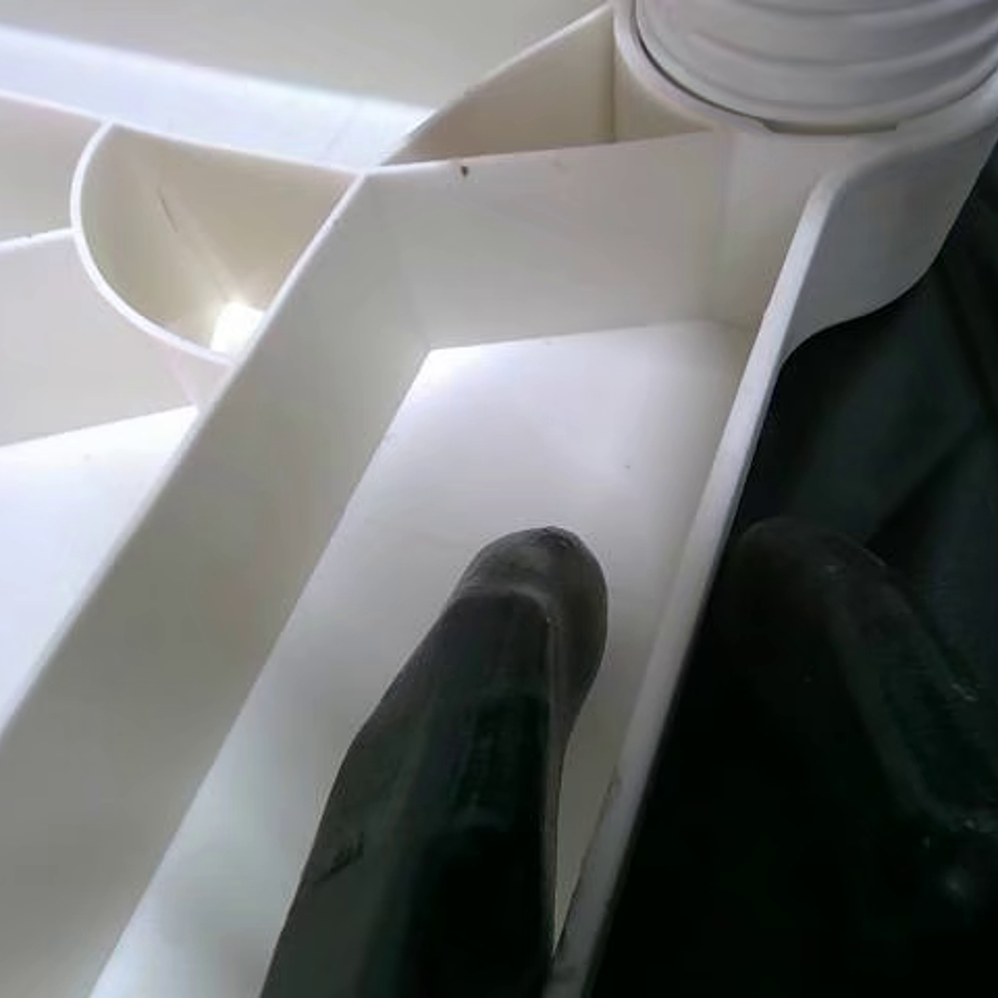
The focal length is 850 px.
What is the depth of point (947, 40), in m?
0.090
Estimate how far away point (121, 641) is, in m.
0.091
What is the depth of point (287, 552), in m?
0.118
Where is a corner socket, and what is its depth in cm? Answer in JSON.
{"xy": [830, 63], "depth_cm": 9.3}
